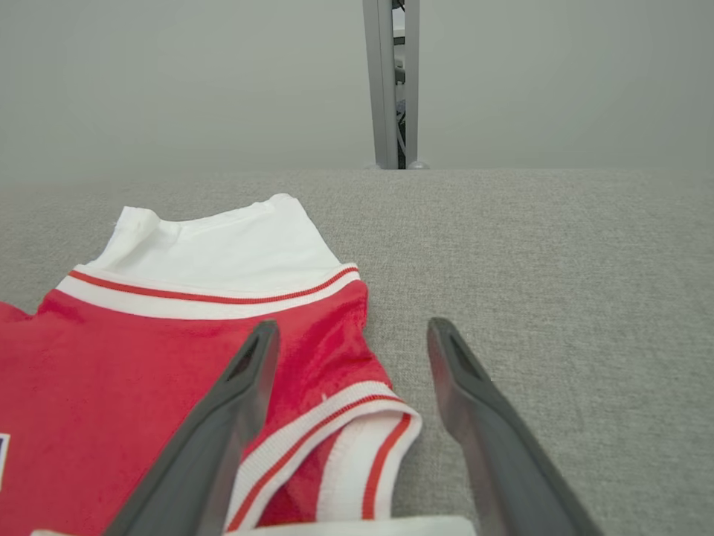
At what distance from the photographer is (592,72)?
0.480 meters

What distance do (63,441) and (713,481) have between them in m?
0.221

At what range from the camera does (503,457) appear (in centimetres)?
6.4

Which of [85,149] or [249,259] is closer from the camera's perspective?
[249,259]

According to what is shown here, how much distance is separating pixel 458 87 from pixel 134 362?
525mm

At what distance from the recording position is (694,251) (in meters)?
0.194

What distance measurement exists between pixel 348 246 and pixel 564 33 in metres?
0.445

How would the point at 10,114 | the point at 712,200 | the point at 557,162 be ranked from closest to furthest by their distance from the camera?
the point at 712,200 < the point at 557,162 < the point at 10,114

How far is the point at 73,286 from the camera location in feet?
0.587

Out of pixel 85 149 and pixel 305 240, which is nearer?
pixel 305 240

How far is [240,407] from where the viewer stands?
74mm

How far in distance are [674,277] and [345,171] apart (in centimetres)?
22.9

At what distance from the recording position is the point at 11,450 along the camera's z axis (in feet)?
0.400

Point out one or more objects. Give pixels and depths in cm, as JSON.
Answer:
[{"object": "pale wall", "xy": [95, 81], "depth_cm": 58.0}, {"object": "grey post", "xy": [390, 81], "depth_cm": 53.2}]

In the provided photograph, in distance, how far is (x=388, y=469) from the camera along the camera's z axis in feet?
0.335

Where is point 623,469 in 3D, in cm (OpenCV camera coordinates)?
(8.6, 6.5, 11.2)

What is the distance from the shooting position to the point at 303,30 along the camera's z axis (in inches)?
19.73

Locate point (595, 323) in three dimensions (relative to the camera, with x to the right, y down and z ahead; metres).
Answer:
(0.104, 0.024, 0.159)
